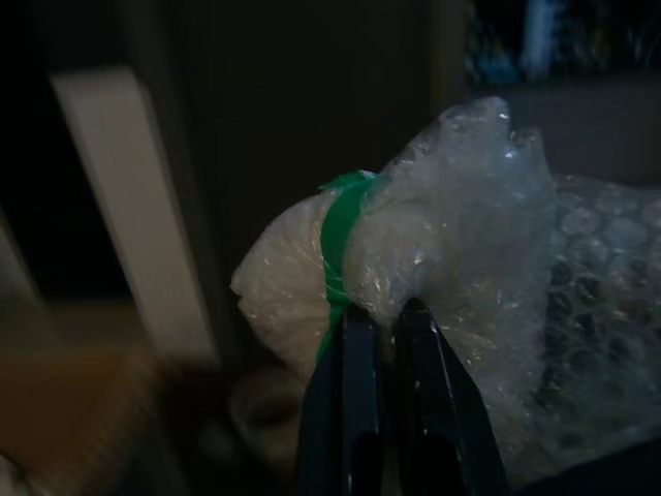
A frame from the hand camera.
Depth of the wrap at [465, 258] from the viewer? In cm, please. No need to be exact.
10 cm
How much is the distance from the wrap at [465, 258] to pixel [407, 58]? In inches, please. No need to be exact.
33 in
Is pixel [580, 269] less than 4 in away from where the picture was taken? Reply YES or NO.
NO
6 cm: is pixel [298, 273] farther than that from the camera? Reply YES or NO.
YES
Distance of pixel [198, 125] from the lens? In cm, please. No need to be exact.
89 cm
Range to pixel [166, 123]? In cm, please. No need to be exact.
80 cm
